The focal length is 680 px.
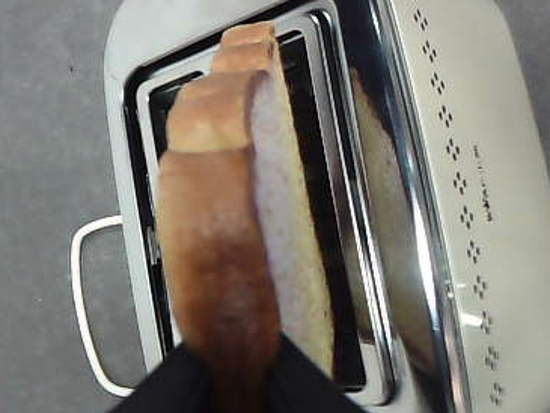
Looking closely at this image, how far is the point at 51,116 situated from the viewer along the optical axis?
637mm

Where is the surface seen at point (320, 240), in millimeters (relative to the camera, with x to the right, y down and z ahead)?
(17, 13, 266)

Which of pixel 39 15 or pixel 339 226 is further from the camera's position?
pixel 39 15

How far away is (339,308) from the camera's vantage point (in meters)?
0.26

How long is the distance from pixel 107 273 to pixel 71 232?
0.195 feet

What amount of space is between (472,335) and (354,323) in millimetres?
42

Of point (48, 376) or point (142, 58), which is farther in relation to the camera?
point (48, 376)

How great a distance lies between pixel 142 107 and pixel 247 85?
20.5 cm

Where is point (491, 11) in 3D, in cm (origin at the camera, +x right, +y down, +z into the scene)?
(11.2, -10.1, 36.2)

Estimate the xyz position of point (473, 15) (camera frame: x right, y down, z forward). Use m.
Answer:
(0.095, -0.092, 0.335)

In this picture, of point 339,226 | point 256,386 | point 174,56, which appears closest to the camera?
point 256,386

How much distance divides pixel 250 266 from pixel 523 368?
22.5 centimetres

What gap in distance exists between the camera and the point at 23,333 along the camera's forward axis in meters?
0.68

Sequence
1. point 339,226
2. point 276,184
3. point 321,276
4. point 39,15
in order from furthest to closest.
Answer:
point 39,15, point 339,226, point 321,276, point 276,184

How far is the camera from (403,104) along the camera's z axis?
0.811ft

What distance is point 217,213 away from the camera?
0.11 meters

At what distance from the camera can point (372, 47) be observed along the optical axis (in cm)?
24.9

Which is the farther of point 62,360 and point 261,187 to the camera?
point 62,360

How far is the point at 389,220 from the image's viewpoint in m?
0.24

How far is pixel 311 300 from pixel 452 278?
100 millimetres

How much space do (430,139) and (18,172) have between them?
52.3 centimetres

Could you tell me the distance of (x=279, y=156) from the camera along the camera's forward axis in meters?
0.14

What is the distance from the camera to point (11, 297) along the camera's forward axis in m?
0.69
